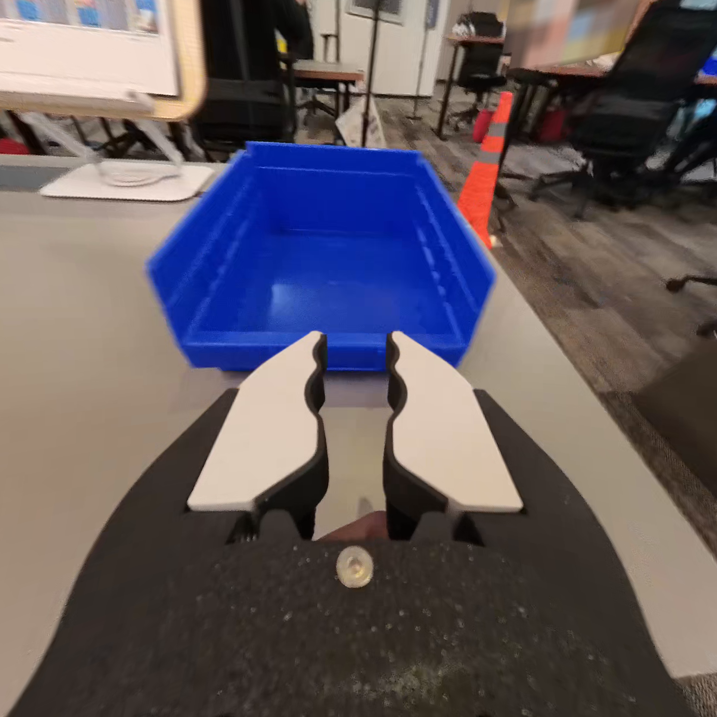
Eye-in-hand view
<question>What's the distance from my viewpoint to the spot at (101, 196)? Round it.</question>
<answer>47 centimeters.</answer>
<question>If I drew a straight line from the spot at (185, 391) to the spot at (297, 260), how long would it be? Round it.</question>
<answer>21 centimeters.</answer>
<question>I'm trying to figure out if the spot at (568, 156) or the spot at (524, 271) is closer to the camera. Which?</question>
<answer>The spot at (524, 271).</answer>
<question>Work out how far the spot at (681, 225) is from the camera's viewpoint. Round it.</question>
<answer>222 centimeters.</answer>
